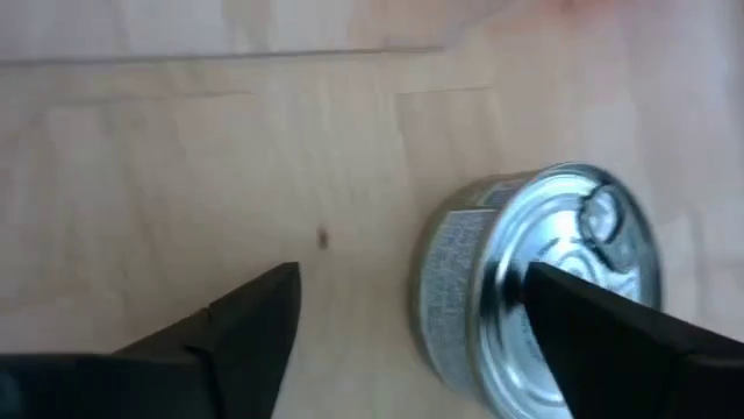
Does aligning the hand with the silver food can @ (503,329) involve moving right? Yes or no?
yes
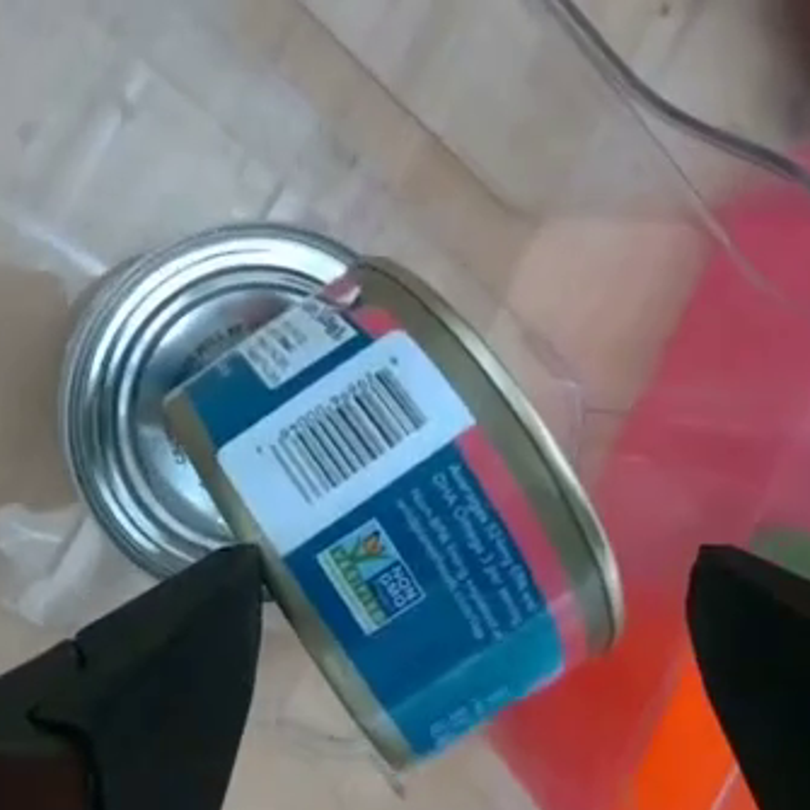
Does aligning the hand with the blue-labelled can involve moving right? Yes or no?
no
